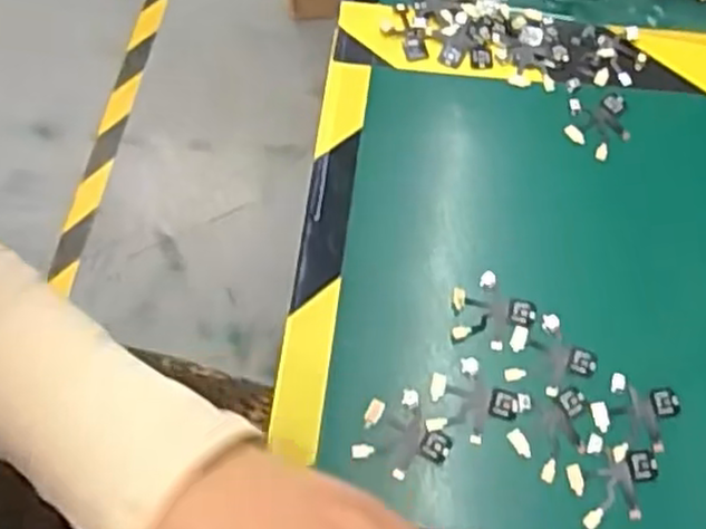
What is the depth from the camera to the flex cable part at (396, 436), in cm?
31.1
